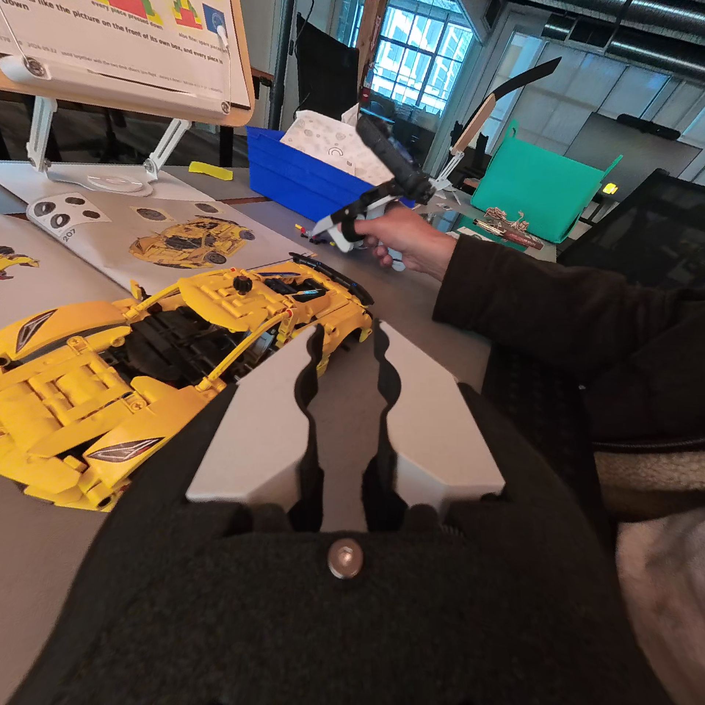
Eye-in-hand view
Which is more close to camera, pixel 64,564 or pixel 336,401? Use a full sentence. In this photo, of pixel 64,564 and pixel 336,401, the one closer to the camera is pixel 64,564.
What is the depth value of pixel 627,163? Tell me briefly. The image puts pixel 627,163 at a depth of 4690 mm.
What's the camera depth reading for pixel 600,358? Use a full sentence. The estimated depth of pixel 600,358 from the camera is 336 mm.
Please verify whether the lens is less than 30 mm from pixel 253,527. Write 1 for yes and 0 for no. 0
